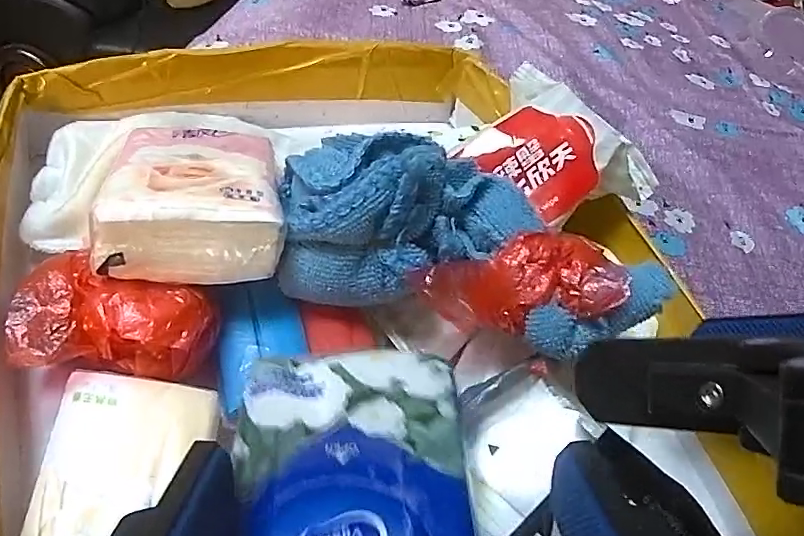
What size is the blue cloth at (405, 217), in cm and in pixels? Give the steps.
True size ≈ 7.4 cm
Edge pixels: (285, 224), (533, 210)
Apparent size = √((533 - 285)² + (224 - 210)²) = 248 px
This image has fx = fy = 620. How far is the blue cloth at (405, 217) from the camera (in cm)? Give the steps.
Depth = focal length · true size / apparent size = 620 · 7.4 / 248 = 18.5 cm
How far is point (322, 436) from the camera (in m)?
0.137
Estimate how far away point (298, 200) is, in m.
0.175
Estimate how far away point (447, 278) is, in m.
0.181
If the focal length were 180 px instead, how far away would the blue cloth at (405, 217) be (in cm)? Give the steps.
Depth = focal length · true size / apparent size = 180 · 7.4 / 248 = 5.4 cm
